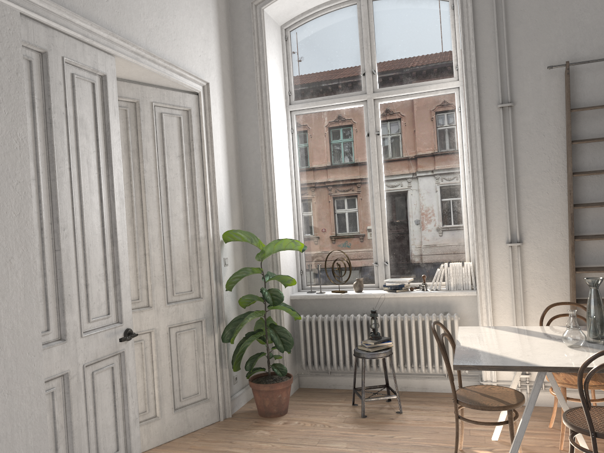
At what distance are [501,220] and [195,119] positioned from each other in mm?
2728

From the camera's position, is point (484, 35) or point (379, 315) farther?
point (379, 315)

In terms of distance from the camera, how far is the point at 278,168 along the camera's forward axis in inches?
202

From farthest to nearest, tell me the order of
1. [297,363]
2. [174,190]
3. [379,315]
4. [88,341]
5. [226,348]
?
[297,363] > [379,315] > [226,348] > [174,190] > [88,341]

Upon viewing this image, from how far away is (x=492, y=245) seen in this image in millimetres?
4439

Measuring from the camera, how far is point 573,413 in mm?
3025

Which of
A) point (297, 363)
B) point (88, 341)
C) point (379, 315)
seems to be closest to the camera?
point (88, 341)

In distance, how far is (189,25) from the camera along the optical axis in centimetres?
439

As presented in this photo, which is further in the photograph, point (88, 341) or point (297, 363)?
point (297, 363)

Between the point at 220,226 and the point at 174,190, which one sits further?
the point at 220,226

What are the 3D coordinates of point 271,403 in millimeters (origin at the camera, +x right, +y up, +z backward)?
(-263, -1464, -4449)

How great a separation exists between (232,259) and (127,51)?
2.07 metres

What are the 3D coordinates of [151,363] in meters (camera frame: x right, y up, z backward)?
(-1.16, -1.02, -4.04)

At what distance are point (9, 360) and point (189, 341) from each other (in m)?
1.88

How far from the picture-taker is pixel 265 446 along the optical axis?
12.8ft

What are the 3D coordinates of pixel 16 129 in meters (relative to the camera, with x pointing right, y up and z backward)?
(-1.44, 0.51, -2.64)

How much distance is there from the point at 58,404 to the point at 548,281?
3.70m

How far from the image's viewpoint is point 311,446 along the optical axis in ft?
12.6

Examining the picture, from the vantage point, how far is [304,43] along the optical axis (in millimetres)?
5451

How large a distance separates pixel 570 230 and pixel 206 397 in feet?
10.7

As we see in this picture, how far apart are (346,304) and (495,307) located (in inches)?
54.6

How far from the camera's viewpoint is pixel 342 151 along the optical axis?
535 centimetres

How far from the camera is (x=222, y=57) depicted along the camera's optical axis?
16.2 feet
